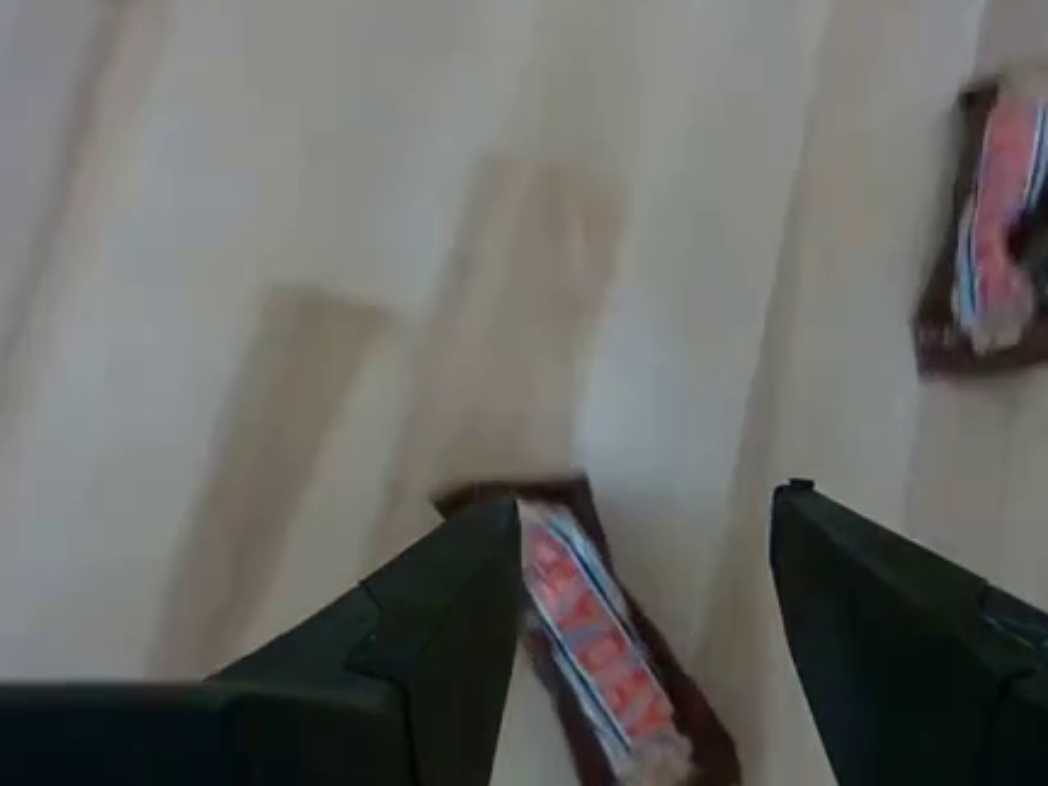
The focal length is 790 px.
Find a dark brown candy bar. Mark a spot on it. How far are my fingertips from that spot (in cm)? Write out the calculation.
Where the fingertips would meet: at (649, 518), depth ≈ 11.0 cm
Dark brown candy bar: at (998, 326), depth ≈ 20.3 cm
Ahead = object depth − fingertip depth = 20.3 − 11.0 = 9.3 cm
Right of the fingertips ≈ 10.0 cm
Down from the fingertips ≈ -3.3 cm
Total distance = √(ahead² + right² + down²) = √(9.3² + 10.0² + (-3.3)²) = 14.0 cm
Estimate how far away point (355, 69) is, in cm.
21.2
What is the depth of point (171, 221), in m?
0.202
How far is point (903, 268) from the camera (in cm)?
22.0
